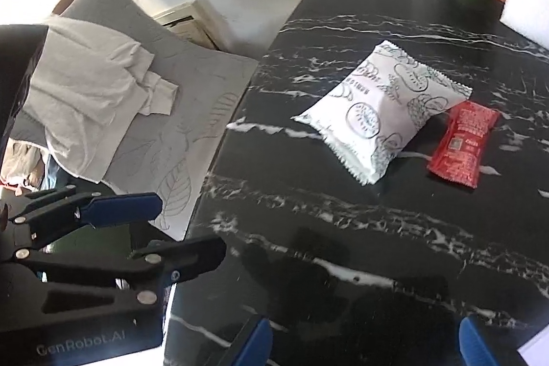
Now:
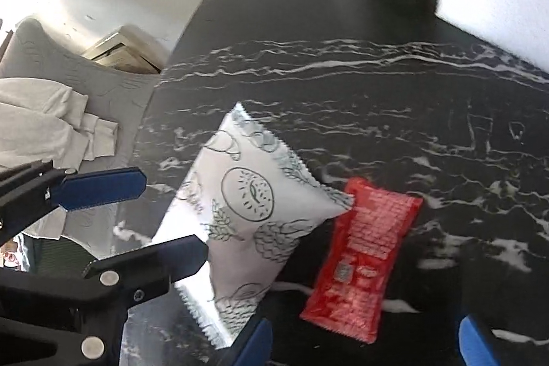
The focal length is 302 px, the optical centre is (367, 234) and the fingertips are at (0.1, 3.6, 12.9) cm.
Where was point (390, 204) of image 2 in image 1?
[482, 110]
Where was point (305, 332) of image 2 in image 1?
[424, 185]
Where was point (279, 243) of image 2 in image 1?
[421, 113]
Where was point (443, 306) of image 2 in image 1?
[516, 173]
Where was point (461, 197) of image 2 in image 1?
[521, 115]
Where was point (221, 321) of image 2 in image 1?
[373, 156]
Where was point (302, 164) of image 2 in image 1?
[439, 73]
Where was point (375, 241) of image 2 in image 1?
[476, 126]
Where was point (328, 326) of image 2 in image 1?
[445, 176]
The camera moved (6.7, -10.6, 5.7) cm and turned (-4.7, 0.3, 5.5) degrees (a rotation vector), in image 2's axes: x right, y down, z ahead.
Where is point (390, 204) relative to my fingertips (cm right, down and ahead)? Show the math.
Match in image 1: (482, 110)
Lens distortion: too large to triangulate
Depth: about 14.1 cm
Right of the camera = (x - centre x) * depth / focal length = (390 - 367) * 14.1 / 302 = 1.1 cm
Down from the camera = (y - centre y) * depth / focal length = (204 - 234) * 14.1 / 302 = -1.4 cm
Offset = (right, down, depth) - fingertips = (1.1, -1.4, 14.1) - (0.1, 3.6, 12.9) = (1.0, -5.0, 1.2) cm
Between the fingers? no
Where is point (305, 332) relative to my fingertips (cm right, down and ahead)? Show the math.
Match in image 1: (424, 185)
Lens distortion: small
With the camera's turn undone = (424, 185) rotated by (4.7, -0.3, -5.5) degrees = (417, 154)
Shift in y = 154 - 332 = -178 px
Pixels from centre = 154 - 234 = -80 px
Depth = (focal length * move down - pixels from centre * move ahead) / shift = (302 * (-10.6) - (-80) * 5.7) / (-178) = (-3201.2 - (-456)) / (-178) = -2745.2 / (-178) = 15.4 cm
Right of the camera: about -3.3 cm
Down from the camera: about 5.3 cm
Offset = (right, down, depth) - fingertips = (-3.3, 5.3, 15.4) - (0.1, 3.6, 12.9) = (-3.4, 1.7, 2.5) cm
Between the fingers? no
